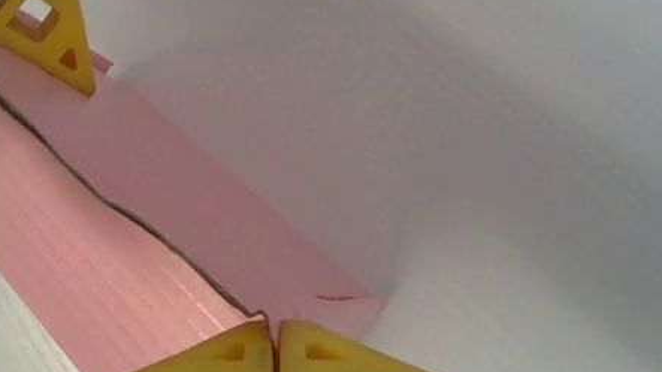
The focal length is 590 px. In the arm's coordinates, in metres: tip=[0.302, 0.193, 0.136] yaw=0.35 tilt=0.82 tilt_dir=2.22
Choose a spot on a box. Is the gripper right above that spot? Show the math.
Box: pixel (62, 232)
Spot straight below the gripper: (383, 329)
Gap right in the picture ≈ -0.050 m
Gap up in the picture ≈ 0.021 m
Picture right, in the arm's axes = (cos(yaw), sin(yaw)) = (cos(0.35), sin(0.35)) = (0.939, 0.343)
Picture up, in the arm's axes = (-sin(yaw), cos(yaw)) = (-0.343, 0.939)
Move = gap right · picture right + gap up · picture up = -0.050 · (0.939, 0.343) + 0.021 · (-0.343, 0.939) = (-0.054, 0.003) m
Goal = tip + move = (0.302, 0.193) + (-0.054, 0.003) = (0.248, 0.196) m
Length of the move = √((-0.054)² + 0.003²) = 0.054 m
Lined up (within 0.02 m)? 0.054 ≥ 0.02, so no
